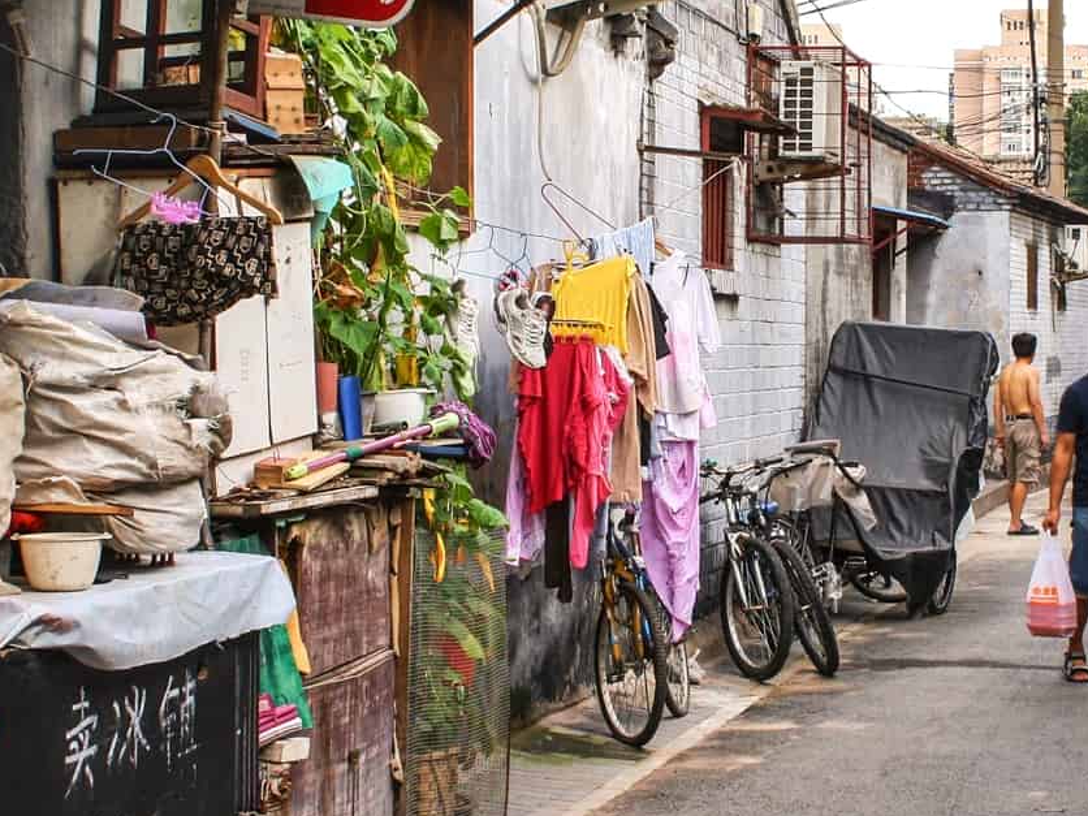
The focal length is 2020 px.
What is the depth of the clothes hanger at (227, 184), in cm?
630.1
